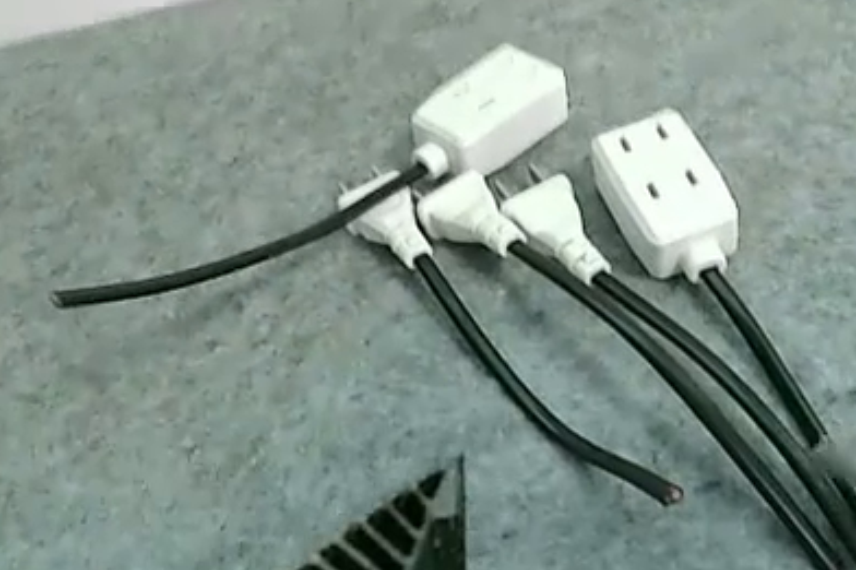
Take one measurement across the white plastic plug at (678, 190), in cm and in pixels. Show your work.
Real size ~ 3.2 cm
Edge pixels: (619, 224), (717, 169)
Size in the image = sqrt((717 - 619)**2 + (224 - 169)**2) = 112 px
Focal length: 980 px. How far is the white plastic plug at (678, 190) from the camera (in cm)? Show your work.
Distance = focal length * real size / size in the image = 980 * 3.2 / 112 = 28.0 cm
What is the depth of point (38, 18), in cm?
43.3
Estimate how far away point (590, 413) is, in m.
0.262
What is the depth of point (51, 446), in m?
0.288
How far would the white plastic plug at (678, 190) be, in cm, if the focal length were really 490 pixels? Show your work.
Distance = focal length * real size / size in the image = 490 * 3.2 / 112 = 14.0 cm
